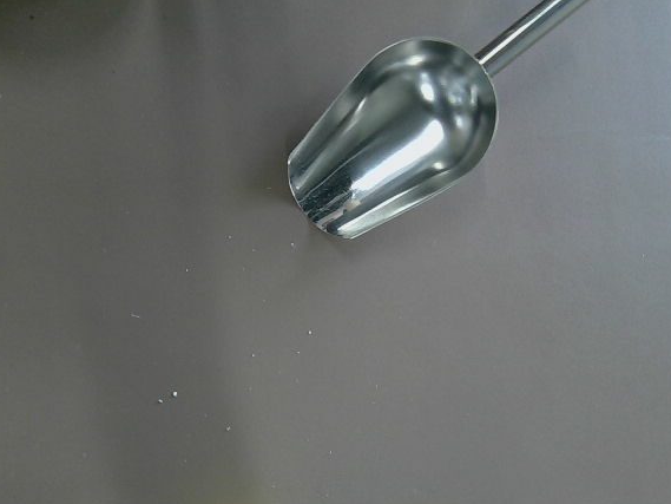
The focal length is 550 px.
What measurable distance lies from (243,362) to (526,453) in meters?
0.215

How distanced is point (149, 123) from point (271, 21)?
4.36 inches

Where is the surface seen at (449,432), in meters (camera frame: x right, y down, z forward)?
(0.082, 0.130, 0.388)

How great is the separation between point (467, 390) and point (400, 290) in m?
0.087

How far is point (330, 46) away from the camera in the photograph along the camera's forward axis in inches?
15.21

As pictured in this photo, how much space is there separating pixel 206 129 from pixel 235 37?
0.220 ft

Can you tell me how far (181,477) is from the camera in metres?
0.379

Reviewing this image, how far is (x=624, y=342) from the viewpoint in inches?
15.55

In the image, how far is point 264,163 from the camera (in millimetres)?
383

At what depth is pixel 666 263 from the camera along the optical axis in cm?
39.7

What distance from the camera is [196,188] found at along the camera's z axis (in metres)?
0.381

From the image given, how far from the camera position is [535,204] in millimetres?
392

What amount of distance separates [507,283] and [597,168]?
107mm

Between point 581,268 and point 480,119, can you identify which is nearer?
point 480,119

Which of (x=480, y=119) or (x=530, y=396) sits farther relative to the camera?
(x=530, y=396)

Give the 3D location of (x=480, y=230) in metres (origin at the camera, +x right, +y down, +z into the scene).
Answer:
(0.104, -0.015, 0.390)

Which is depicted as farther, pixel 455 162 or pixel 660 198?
pixel 660 198

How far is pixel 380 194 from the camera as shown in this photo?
36.4 cm

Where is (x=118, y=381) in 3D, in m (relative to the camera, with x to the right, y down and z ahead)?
(-0.149, 0.089, 0.378)

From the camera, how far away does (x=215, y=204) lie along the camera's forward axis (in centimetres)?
38.2

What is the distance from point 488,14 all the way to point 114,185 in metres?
0.290
